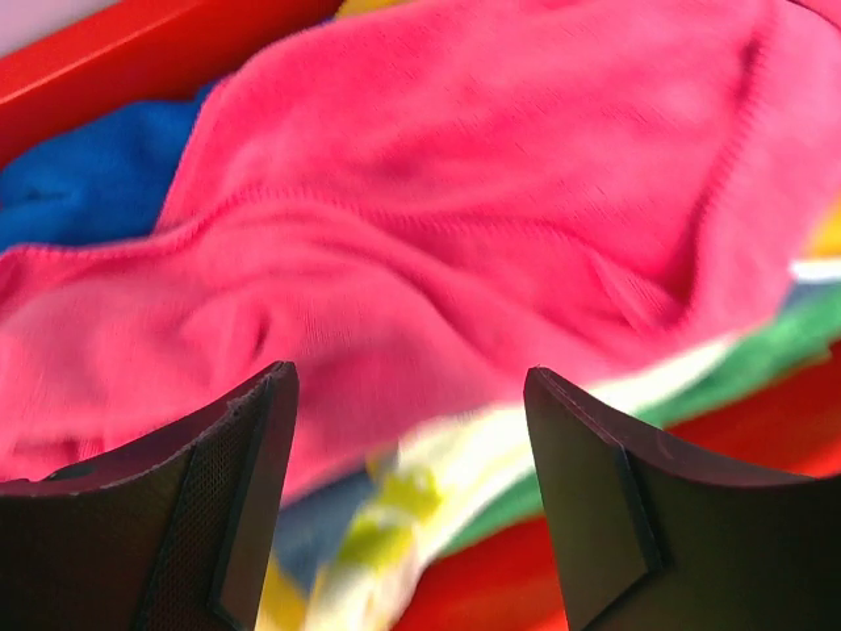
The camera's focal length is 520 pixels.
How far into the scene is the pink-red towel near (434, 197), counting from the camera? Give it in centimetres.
Around 20.5 cm.
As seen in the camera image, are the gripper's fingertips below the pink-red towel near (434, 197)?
Yes.
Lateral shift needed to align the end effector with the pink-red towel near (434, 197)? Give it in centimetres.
0.9 cm to the right.
